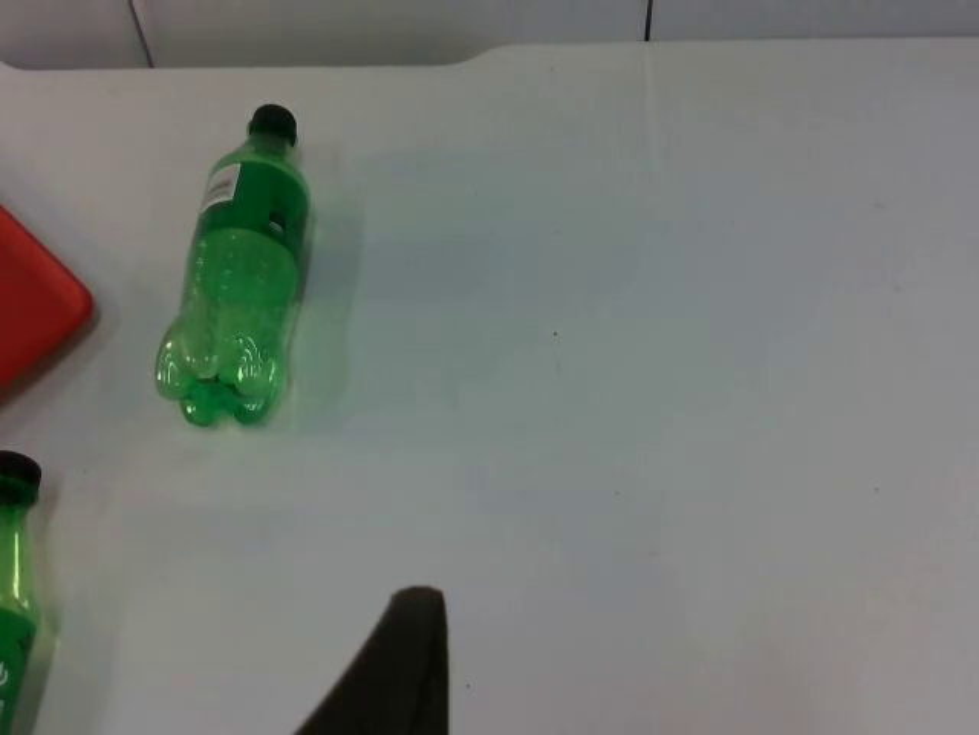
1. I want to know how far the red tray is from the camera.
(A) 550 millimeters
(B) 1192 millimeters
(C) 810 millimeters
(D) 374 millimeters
A
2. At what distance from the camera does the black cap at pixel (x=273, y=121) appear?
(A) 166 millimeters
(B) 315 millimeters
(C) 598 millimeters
C
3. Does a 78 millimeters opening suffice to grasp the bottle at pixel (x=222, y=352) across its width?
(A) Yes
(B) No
A
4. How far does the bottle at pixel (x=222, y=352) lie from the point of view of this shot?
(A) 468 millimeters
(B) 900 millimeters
A
